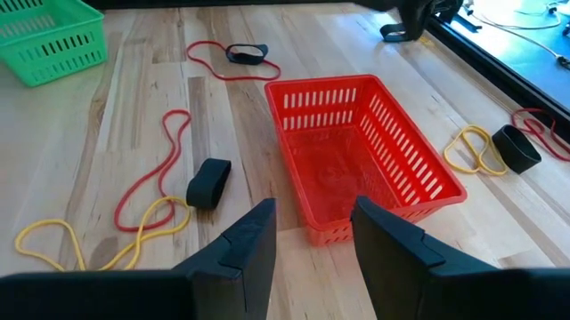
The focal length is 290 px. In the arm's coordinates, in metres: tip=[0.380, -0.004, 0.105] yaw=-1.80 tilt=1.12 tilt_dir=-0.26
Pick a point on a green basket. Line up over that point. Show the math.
Green basket: at (52, 36)
Spot straight below the gripper: (297, 307)
Offset right in the image ≈ -0.262 m
Offset up in the image ≈ 0.245 m
Image right, in the arm's axes = (cos(yaw), sin(yaw)) = (cos(-1.80), sin(-1.80)) = (-0.227, -0.974)
Image up, in the arm's axes = (-sin(yaw), cos(yaw)) = (0.974, -0.227)
Move = offset right · image right + offset up · image up = -0.262 · (-0.227, -0.974) + 0.245 · (0.974, -0.227) = (0.298, 0.200) m
Target = tip + move = (0.380, -0.004) + (0.298, 0.200) = (0.678, 0.196) m
Distance to move = √(0.298² + 0.200²) = 0.359 m
Lined up before moving (within 0.02 m)? 0.359 ≥ 0.02, so no
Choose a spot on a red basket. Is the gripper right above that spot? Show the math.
Red basket: at (357, 150)
Spot straight below the gripper: (297, 307)
Offset right in the image ≈ 0.062 m
Offset up in the image ≈ 0.146 m
Image right, in the arm's axes = (cos(yaw), sin(yaw)) = (cos(-1.80), sin(-1.80)) = (-0.227, -0.974)
Image up, in the arm's axes = (-sin(yaw), cos(yaw)) = (0.974, -0.227)
Move = offset right · image right + offset up · image up = 0.062 · (-0.227, -0.974) + 0.146 · (0.974, -0.227) = (0.128, -0.094) m
Target = tip + move = (0.380, -0.004) + (0.128, -0.094) = (0.508, -0.098) m
Distance to move = √(0.128² + (-0.094)²) = 0.159 m
Lined up (within 0.02 m)? 0.159 ≥ 0.02, so no
